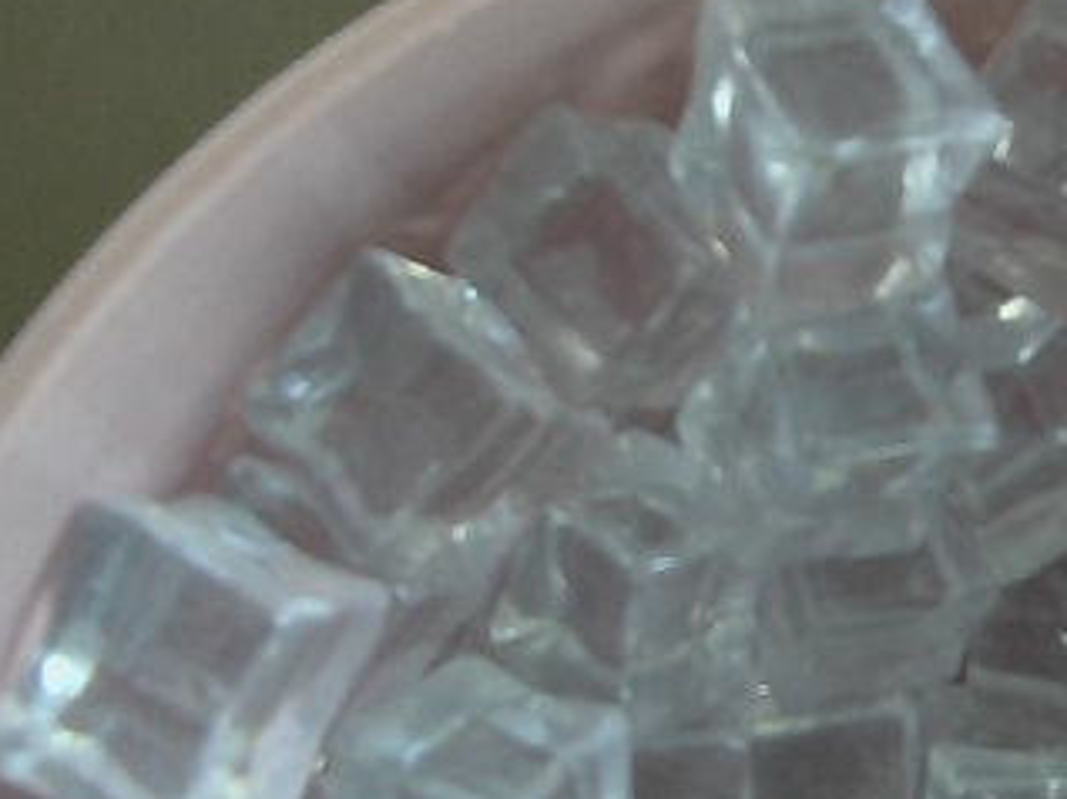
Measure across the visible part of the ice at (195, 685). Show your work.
Real span ≈ 2.5 cm
Endpoints: (47, 614), (316, 744)
Apparent span = √((316 - 47)² + (744 - 614)²) = 299 px
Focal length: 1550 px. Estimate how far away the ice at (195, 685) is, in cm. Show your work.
Depth = focal length · real span / apparent span = 1550 · 2.5 / 299 = 13.0 cm
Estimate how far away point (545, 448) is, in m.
0.14
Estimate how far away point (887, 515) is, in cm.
14.9
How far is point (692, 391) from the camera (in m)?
0.15
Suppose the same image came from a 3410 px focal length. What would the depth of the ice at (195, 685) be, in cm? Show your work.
Depth = focal length · real span / apparent span = 3410 · 2.5 / 299 = 28.5 cm
